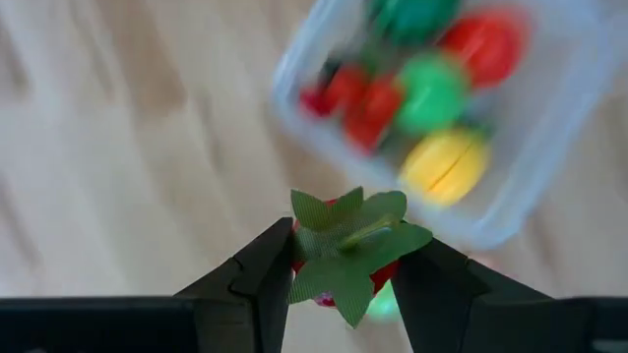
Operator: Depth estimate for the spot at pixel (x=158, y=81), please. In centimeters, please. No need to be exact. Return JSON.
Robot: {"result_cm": 22}
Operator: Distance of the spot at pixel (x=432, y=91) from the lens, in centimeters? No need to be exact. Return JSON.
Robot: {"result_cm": 20}
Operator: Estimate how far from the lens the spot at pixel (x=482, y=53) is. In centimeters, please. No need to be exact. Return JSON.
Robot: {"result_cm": 20}
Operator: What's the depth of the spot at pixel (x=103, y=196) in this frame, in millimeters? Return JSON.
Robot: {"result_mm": 224}
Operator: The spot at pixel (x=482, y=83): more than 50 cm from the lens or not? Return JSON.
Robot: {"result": false}
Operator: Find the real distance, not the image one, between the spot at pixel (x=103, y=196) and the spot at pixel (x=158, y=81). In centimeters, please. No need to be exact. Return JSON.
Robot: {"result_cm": 9}
